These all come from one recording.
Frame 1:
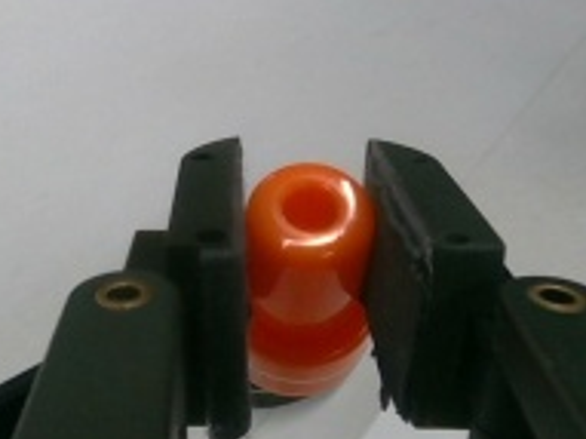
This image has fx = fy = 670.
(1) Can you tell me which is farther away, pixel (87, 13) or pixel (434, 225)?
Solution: Pixel (87, 13) is farther.
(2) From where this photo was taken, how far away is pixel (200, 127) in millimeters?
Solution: It's 281 millimetres away.
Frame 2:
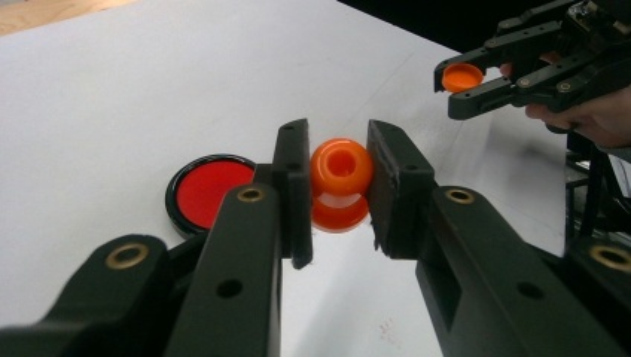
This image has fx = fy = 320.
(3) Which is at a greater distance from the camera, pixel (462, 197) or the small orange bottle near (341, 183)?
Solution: It would be the small orange bottle near (341, 183).
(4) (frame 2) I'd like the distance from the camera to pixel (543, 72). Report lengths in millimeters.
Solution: It's about 214 millimetres away.
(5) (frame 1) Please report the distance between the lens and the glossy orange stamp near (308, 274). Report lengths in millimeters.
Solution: The glossy orange stamp near (308, 274) sits about 99 millimetres away.
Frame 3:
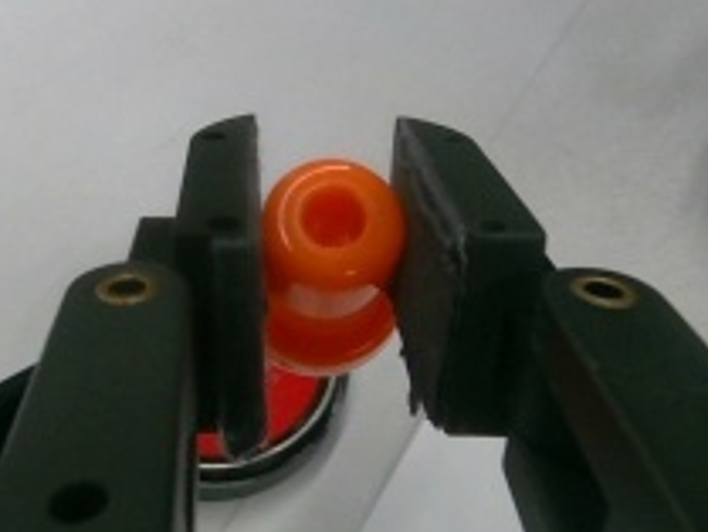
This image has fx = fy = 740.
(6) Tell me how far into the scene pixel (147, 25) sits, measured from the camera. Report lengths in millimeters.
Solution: Looks like 269 millimetres.
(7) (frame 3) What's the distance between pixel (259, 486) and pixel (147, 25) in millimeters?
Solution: Just about 182 millimetres.
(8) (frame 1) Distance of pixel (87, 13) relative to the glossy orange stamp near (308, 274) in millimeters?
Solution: It's about 271 millimetres.
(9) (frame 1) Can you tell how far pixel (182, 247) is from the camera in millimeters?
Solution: It's roughly 79 millimetres from the lens.
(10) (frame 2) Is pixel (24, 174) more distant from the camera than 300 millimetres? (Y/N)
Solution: N.
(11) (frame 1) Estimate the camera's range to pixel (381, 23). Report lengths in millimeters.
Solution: About 367 millimetres from the camera.
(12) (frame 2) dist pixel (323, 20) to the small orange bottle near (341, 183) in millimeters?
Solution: approx 394 millimetres
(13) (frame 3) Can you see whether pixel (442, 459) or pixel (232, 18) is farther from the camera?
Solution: That would be pixel (232, 18).
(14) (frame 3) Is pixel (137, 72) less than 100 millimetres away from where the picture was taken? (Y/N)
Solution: N.
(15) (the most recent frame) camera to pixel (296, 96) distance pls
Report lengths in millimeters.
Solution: Estimated at 260 millimetres.
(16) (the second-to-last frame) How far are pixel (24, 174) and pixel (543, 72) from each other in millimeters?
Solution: About 343 millimetres, straight-line.
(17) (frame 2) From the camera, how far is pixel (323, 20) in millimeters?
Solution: The camera is 430 millimetres from pixel (323, 20).
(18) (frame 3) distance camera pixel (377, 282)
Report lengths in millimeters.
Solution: Its depth is about 103 millimetres.
